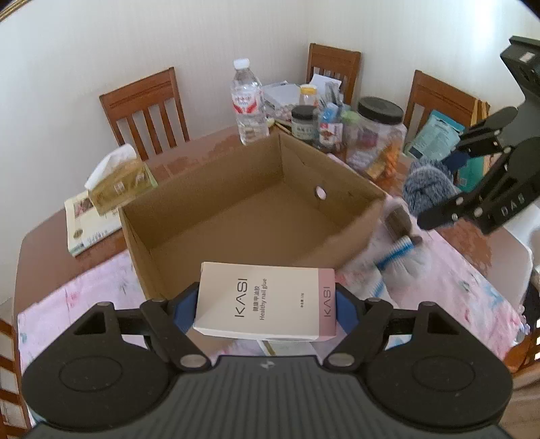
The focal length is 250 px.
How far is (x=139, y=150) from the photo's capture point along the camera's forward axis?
1.113m

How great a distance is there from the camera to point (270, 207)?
1.432 feet

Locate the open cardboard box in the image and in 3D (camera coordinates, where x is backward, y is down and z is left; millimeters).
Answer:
(236, 216), at (-426, -18, 53)

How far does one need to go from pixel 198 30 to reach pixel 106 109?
59.4cm

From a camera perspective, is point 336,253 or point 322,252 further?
point 336,253

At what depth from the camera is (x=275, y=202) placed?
1.458ft

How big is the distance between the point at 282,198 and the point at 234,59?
112.0 centimetres

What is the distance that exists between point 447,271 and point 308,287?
1.058ft

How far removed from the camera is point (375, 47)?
0.931m

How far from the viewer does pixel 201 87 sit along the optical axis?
45.33 inches

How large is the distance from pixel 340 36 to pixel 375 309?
150.4 centimetres

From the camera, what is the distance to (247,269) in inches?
5.30

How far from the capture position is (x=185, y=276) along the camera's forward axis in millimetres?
351

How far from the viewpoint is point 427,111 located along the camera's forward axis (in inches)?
33.69

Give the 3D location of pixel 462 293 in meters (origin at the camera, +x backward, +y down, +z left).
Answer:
(-0.285, 0.101, -0.295)

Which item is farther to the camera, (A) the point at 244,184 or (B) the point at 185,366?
(A) the point at 244,184

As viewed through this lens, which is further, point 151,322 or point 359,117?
point 359,117

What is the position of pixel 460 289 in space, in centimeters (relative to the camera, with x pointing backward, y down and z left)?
(-29.1, 9.5, -29.5)
